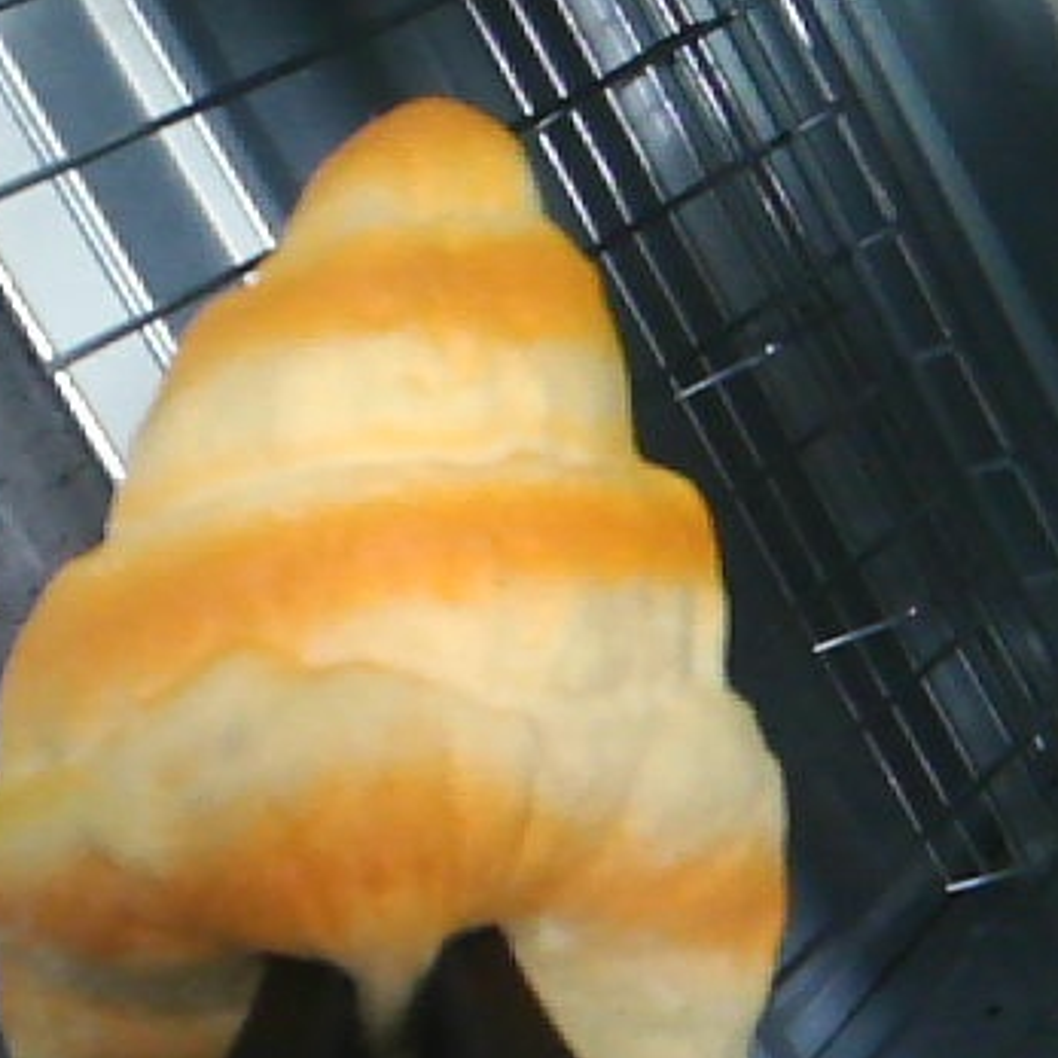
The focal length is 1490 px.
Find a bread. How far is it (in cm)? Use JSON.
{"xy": [376, 690], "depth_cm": 11.2}
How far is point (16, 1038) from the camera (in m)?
0.125
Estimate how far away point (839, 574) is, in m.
0.340
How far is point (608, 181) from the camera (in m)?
0.322
